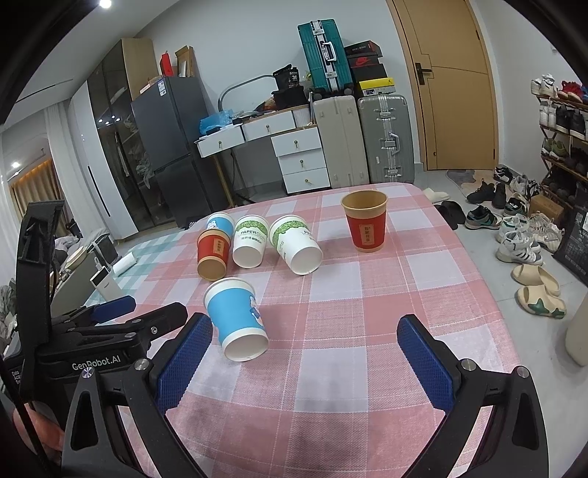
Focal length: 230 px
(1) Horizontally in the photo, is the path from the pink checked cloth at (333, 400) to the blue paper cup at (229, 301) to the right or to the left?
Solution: Left
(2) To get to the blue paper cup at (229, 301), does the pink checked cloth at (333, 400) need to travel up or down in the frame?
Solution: Up
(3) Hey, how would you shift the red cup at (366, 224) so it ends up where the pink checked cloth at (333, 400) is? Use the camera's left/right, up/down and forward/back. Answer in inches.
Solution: Left by 2.5 inches, down by 7.4 inches, back by 5.5 inches
